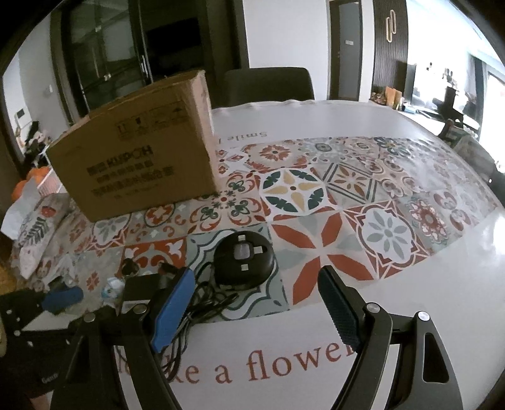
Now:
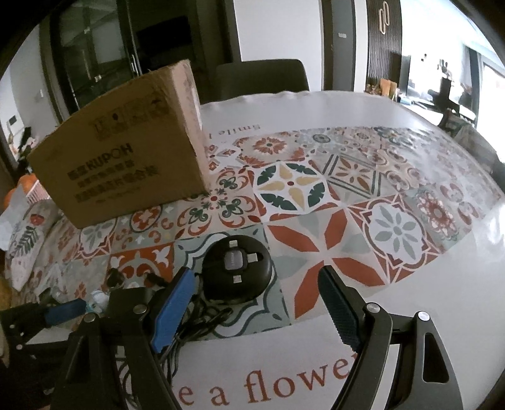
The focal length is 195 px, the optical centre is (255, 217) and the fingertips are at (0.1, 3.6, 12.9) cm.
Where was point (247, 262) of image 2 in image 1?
[253, 253]
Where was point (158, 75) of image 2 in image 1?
[180, 86]
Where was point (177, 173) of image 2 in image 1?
[191, 175]
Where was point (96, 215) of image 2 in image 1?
[111, 210]
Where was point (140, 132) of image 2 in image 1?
[160, 136]
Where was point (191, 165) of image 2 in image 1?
[205, 168]
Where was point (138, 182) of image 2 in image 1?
[155, 181]
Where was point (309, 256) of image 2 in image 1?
[307, 252]
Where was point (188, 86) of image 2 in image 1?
[204, 96]
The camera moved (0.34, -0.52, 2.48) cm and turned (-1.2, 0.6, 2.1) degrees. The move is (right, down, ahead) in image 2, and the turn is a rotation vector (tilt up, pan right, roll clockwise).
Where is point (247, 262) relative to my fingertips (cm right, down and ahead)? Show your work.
Same point in image 1: (253, 253)
Lens distortion: small
Without the rotation = (253, 253) rotated by (1.2, -0.6, -2.1) degrees = (252, 249)
Shift in y = 249 - 262 = -13 px
Pixels from centre = 249 - 217 = 32 px
Depth = (focal length * move down - pixels from centre * move ahead) / shift = (195 * (-0.52) - 32 * 2.48) / (-13) = (-101.4 - 79.36) / (-13) = -180.76 / (-13) = 13.9 cm
Right of the camera = (x - centre x) * depth / focal length = (247 - 255) * 13.9 / 195 = -0.6 cm
Down from the camera = (y - centre y) * depth / focal length = (262 - 217) * 13.9 / 195 = 3.2 cm
Offset = (right, down, depth) - fingertips = (-0.6, 3.2, 13.9) - (0.1, 3.6, 12.9) = (-0.7, -0.4, 1.0) cm
Is that point where the fingertips would close? maybe
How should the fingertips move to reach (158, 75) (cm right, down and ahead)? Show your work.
Same point in image 1: (180, 86)
Lens distortion: too large to triangulate
Estimated depth ≈ 11.2 cm
Right of the camera ≈ -7.9 cm
Down from the camera ≈ -11.5 cm
Offset = (right, down, depth) - fingertips = (-7.9, -11.5, 11.2) - (0.1, 3.6, 12.9) = (-8.0, -15.1, -1.7) cm
Is that point where the fingertips would close? no
